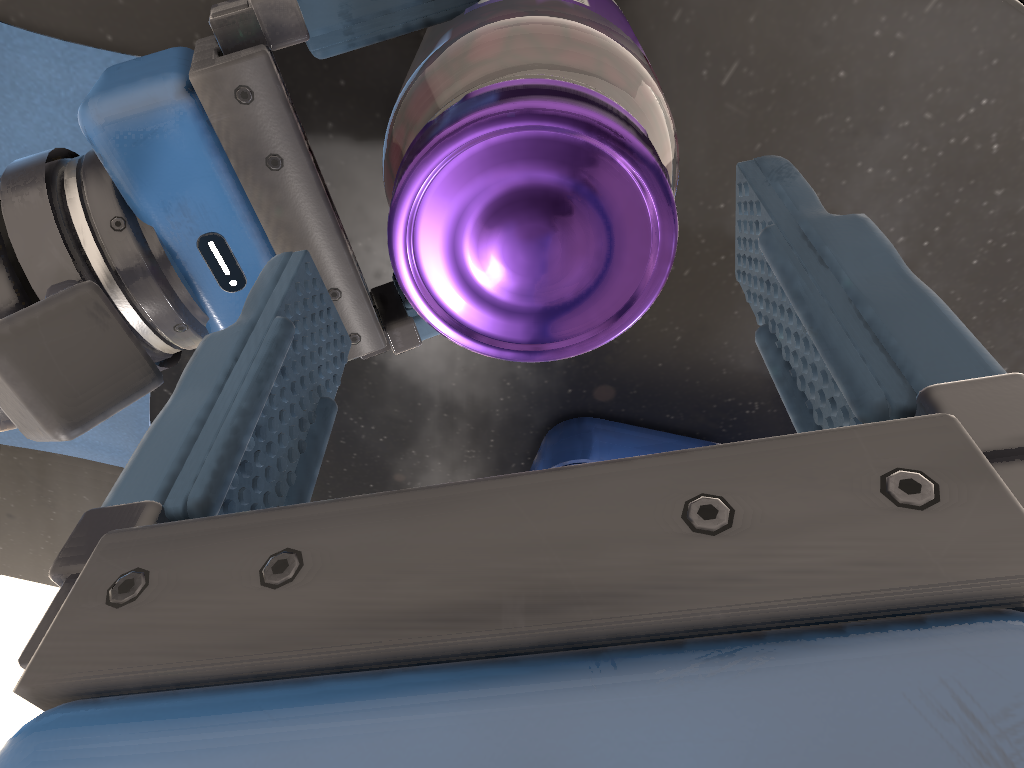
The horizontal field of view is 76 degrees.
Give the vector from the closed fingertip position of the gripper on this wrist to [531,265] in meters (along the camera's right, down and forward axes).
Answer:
(0.002, 0.000, 0.007)

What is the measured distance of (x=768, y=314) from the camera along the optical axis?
0.422ft

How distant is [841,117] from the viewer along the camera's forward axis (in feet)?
0.875

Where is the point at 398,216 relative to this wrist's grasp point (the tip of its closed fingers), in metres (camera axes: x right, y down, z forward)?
(-0.029, -0.010, -0.002)

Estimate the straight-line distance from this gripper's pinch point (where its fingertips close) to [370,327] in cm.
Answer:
8.2

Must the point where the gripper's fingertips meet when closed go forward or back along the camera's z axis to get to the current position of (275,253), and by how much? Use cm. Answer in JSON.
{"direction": "forward", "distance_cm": 4.2}

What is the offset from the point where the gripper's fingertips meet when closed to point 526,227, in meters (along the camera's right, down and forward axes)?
(0.001, -0.008, 0.001)

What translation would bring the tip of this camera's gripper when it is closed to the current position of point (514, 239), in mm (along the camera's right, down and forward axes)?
(-2, -6, 3)

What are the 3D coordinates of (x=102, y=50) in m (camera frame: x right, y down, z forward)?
(-0.158, -0.129, 0.251)

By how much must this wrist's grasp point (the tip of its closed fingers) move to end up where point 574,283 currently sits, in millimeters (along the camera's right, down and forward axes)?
(13, 3, 12)

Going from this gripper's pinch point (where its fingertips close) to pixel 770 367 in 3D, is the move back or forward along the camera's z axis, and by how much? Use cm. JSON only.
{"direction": "back", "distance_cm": 2.9}

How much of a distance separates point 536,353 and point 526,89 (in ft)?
0.217

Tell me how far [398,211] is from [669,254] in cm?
6.5

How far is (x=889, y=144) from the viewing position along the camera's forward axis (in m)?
0.274

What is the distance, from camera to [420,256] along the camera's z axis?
0.517 feet

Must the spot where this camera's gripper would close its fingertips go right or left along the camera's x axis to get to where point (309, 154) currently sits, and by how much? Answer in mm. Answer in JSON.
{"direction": "left", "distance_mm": 59}

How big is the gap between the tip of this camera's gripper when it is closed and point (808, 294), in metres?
0.069

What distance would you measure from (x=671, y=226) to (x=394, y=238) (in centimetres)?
6.5

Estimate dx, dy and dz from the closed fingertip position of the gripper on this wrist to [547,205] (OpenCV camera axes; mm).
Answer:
(5, -12, -3)

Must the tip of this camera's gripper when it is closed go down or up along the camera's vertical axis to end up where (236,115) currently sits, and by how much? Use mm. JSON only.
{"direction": "up", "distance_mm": 40}
